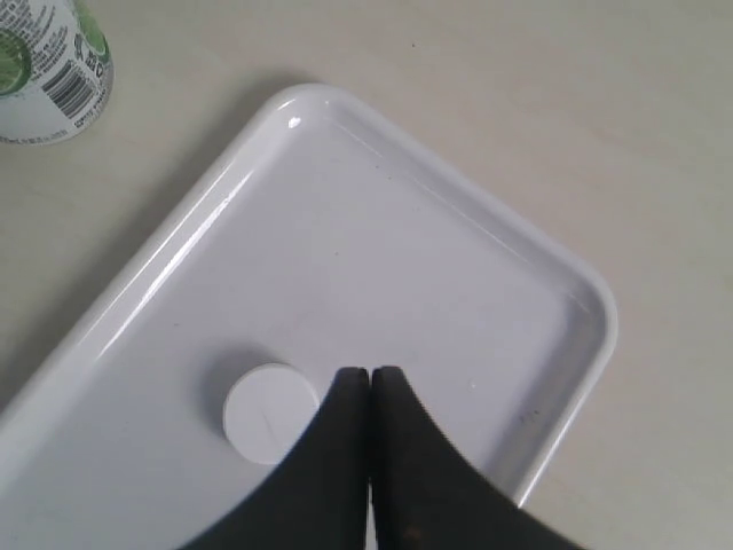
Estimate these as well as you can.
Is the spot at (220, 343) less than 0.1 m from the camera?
No
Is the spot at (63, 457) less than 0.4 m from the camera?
Yes
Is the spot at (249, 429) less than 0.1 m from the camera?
No
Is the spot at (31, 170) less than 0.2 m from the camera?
No
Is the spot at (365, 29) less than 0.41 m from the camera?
Yes
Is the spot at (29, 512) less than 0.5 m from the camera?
Yes
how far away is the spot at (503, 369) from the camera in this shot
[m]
0.261
